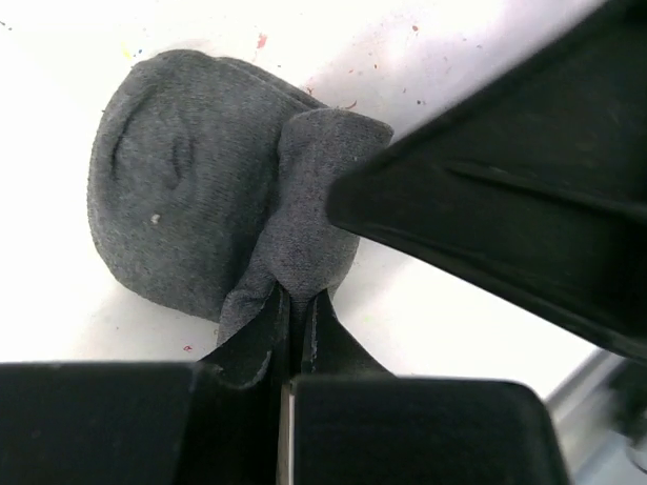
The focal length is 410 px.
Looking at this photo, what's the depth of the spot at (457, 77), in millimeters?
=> I'd say 197 mm.
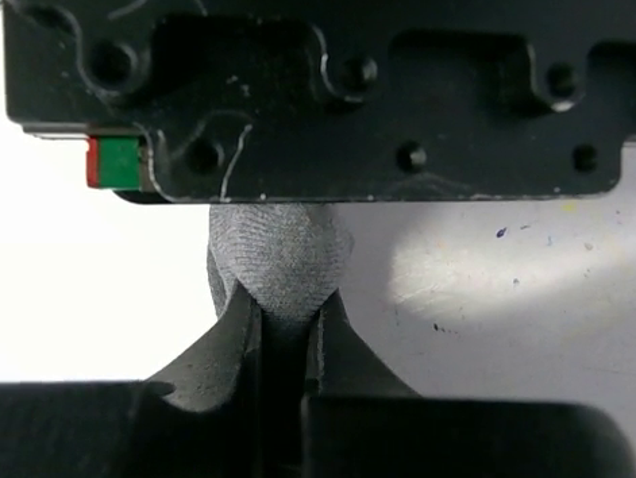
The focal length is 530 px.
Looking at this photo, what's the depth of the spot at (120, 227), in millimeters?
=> I'd say 182 mm.
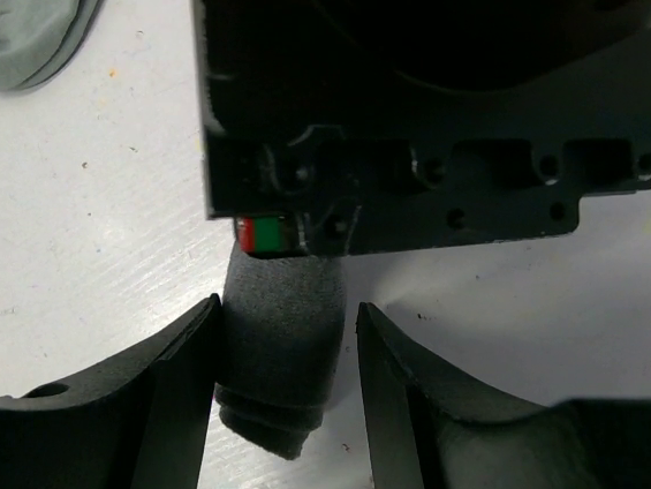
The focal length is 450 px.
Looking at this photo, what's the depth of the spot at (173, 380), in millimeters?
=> I'd say 93 mm.
